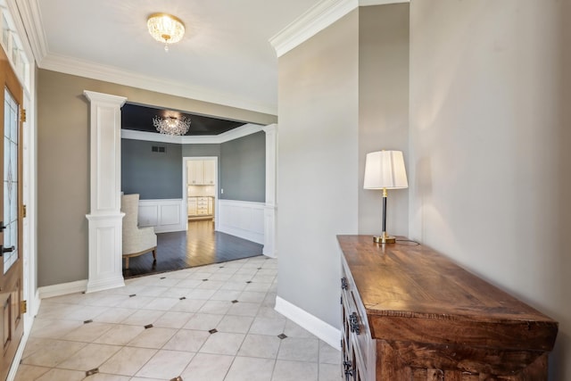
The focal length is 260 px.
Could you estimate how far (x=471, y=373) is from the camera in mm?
706

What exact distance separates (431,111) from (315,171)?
1022 mm

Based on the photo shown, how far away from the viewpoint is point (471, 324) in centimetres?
68

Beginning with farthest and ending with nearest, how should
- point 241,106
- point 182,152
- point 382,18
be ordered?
point 182,152, point 241,106, point 382,18

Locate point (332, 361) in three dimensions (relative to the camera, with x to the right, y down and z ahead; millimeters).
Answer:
(344, 1259, 1941)

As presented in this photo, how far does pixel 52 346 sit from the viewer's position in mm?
2115

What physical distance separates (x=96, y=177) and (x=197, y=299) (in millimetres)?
1980

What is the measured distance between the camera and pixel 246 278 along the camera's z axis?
3.74 m

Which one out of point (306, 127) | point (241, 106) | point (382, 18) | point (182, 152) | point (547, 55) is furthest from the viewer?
point (182, 152)

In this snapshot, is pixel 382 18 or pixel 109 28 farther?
pixel 109 28

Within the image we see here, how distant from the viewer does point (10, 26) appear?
2.02m

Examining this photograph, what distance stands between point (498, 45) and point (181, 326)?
292 cm

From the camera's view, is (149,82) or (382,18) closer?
(382,18)

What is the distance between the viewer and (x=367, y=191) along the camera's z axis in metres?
1.96

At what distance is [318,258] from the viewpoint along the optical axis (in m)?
2.32

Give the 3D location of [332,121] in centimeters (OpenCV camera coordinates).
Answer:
(39, -57, 218)

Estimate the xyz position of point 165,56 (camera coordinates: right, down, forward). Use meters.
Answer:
(-1.40, -1.56, 3.08)

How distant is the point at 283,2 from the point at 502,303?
2.45 meters

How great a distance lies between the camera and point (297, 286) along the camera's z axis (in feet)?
8.36

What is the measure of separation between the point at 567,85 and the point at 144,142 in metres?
8.02

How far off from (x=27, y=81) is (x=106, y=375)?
2.79m

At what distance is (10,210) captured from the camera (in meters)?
1.86

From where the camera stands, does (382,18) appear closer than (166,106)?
Yes
